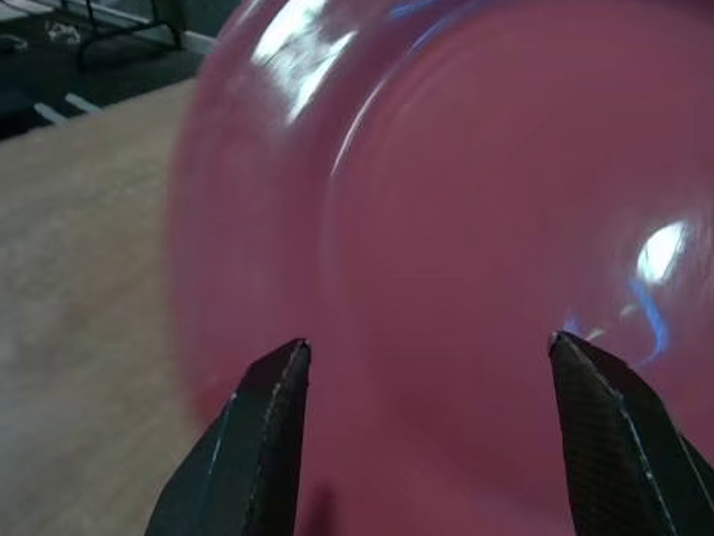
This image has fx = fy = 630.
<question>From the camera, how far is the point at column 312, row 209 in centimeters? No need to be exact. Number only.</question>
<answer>17</answer>
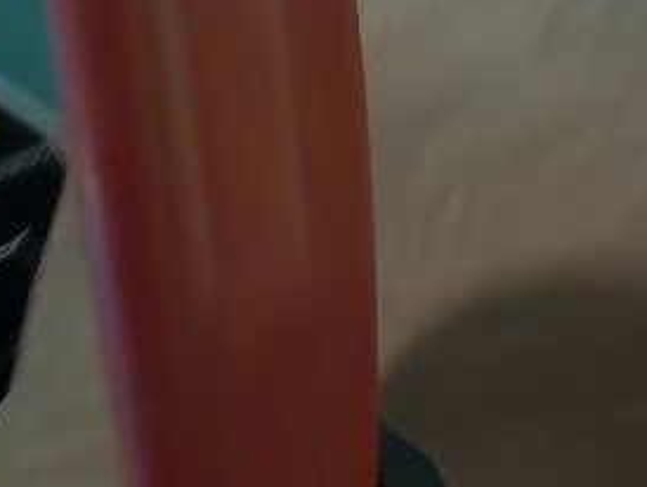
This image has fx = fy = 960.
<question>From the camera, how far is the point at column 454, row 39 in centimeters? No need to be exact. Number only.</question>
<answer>36</answer>
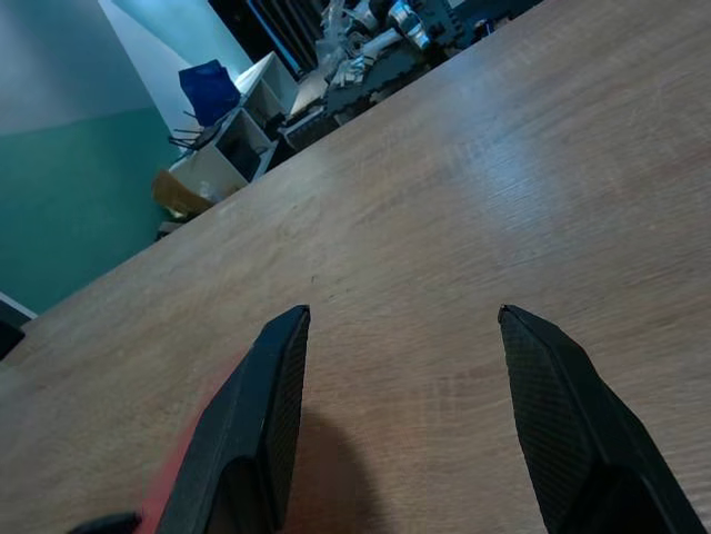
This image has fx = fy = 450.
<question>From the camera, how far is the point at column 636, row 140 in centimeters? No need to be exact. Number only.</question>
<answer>25</answer>
